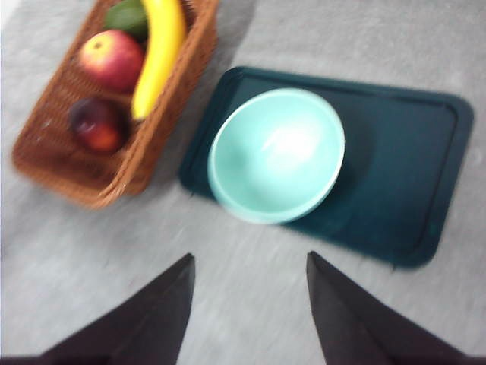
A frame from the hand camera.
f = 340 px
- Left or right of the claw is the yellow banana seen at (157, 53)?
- I'm going with left.
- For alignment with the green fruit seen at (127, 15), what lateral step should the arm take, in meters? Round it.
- 0.16 m to the left to line up with the green fruit seen at (127, 15).
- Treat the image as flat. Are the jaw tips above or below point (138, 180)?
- The jaw tips appear below point (138, 180) in the image.
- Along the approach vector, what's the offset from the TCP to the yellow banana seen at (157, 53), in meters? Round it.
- It's 0.31 m.
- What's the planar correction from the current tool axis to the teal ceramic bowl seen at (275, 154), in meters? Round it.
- To center the teal ceramic bowl seen at (275, 154) on the tool axis, the gripper moves 0.03 m to the right and 0.03 m down.
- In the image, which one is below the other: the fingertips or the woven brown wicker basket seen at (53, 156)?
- In the image, the fingertips are below the woven brown wicker basket seen at (53, 156).
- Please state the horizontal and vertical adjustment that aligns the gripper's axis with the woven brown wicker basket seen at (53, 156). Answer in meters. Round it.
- To line the gripper up with the woven brown wicker basket seen at (53, 156) in its own frame, it should move 0.26 m to the left and 0.06 m down.
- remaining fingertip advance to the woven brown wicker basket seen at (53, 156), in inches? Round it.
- 13 in along the approach axis.
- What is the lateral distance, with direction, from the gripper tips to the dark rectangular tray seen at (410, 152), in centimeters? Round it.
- About 15 cm to the right, I think.
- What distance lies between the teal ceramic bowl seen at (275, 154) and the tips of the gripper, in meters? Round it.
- Approximately 0.24 m.
